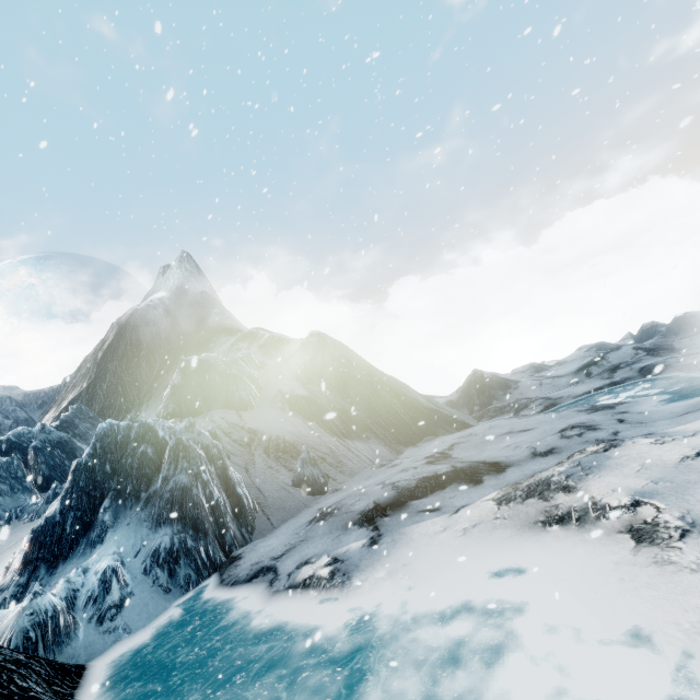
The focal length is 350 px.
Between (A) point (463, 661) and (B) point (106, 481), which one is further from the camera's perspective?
(B) point (106, 481)

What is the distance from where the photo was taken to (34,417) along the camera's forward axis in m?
62.1

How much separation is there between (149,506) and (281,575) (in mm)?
6564

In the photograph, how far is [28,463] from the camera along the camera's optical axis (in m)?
23.4

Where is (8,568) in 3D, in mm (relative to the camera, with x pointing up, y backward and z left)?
(-6697, -10742, 10490)

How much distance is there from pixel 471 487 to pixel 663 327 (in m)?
63.5

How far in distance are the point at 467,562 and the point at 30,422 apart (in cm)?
7809

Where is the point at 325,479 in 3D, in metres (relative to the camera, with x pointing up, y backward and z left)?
(-5.68, -15.34, 1.08)

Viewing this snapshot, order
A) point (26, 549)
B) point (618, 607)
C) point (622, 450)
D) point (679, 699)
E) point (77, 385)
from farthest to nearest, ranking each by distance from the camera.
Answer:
point (77, 385) > point (26, 549) > point (622, 450) > point (618, 607) > point (679, 699)

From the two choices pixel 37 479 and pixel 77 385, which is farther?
pixel 77 385

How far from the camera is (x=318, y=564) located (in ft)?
24.5

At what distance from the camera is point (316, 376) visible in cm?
2392

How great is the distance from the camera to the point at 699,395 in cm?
1173

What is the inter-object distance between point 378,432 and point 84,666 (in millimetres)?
15136

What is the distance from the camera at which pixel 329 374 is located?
23891 millimetres

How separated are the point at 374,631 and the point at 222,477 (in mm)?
10286

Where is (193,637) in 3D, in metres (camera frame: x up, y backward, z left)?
(-5.87, -7.16, 3.21)

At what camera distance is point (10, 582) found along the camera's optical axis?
9742 millimetres

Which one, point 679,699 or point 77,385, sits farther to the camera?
point 77,385

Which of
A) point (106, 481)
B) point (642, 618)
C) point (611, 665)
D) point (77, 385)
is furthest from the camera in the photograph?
point (77, 385)

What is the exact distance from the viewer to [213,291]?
49.7 metres

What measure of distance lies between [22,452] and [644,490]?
1294 inches

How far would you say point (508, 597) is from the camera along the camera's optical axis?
4.73 meters
